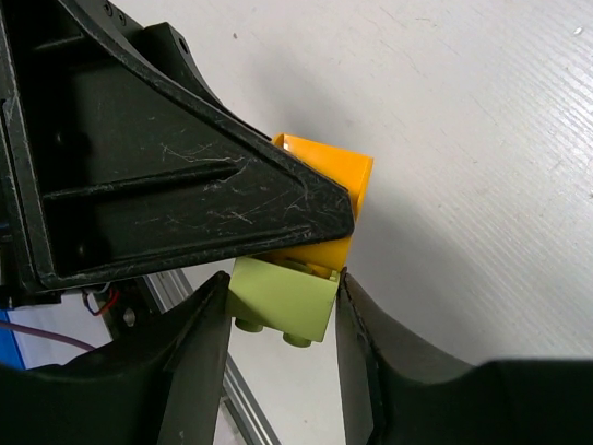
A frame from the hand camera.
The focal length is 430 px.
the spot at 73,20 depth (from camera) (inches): 4.4
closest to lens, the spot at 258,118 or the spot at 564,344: spot at 564,344
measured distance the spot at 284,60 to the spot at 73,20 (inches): 10.6
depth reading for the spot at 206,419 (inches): 4.0
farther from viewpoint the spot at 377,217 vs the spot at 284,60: spot at 284,60
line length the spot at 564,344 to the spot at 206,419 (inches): 8.4
